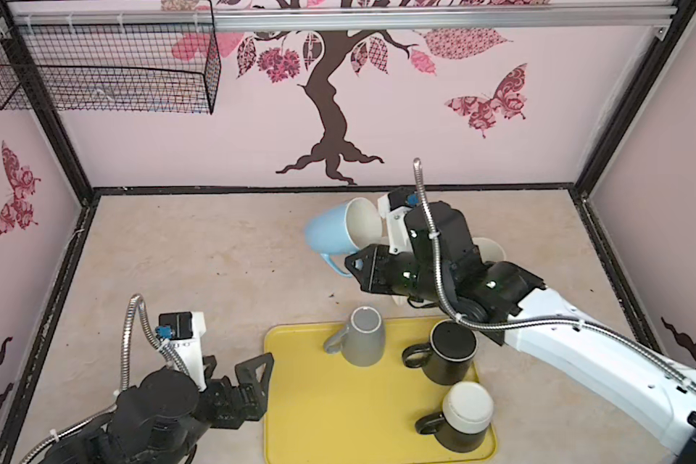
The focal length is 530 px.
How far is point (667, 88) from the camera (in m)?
1.022
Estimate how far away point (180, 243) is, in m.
1.145
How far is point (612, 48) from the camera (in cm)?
104.7
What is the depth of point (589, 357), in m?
0.496
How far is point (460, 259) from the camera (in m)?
0.598
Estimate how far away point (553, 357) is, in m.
0.530
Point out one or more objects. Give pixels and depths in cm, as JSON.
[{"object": "black mug white base", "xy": [467, 412], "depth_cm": 79.2}, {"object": "black wire basket", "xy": [90, 48], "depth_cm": 96.1}, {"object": "yellow plastic tray", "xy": [324, 409], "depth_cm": 91.3}, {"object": "grey mug", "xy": [360, 341], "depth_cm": 92.5}, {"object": "all black mug", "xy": [447, 357], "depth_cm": 85.7}]
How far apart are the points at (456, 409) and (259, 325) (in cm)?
39.6
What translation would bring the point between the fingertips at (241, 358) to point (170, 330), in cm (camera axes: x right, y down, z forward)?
-6.4, -5.7, -11.1
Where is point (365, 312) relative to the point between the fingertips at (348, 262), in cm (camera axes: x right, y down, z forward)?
3.7, 9.2, 10.8
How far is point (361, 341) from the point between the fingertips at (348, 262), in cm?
19.9
